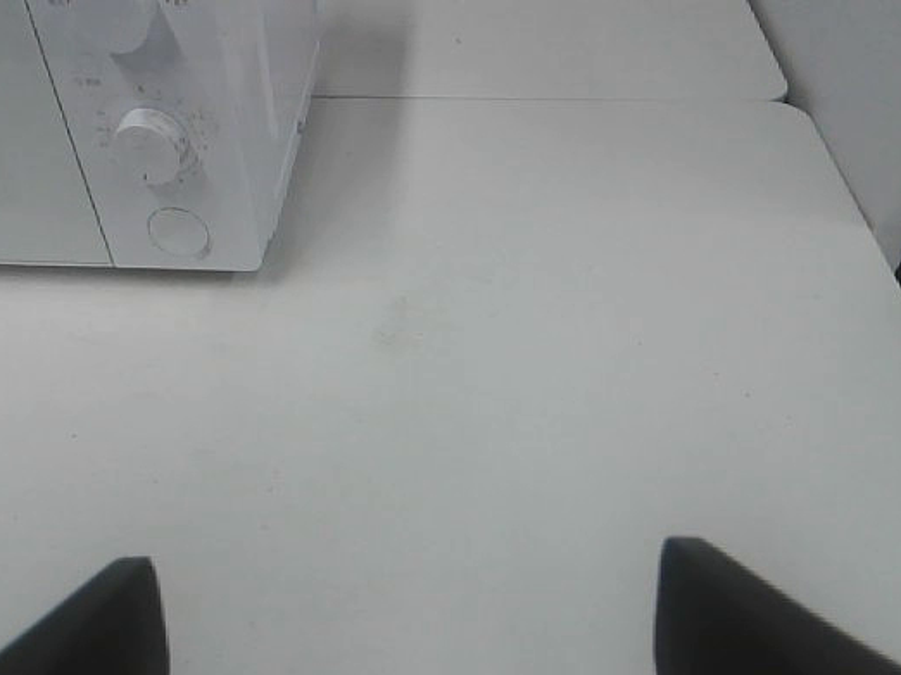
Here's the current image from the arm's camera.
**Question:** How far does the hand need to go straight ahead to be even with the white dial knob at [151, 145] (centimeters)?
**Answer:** 36.9 centimeters.

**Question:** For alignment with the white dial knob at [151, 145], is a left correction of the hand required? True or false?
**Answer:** True.

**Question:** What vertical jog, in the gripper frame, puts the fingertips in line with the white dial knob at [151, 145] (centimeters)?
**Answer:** Up 2.6 centimeters.

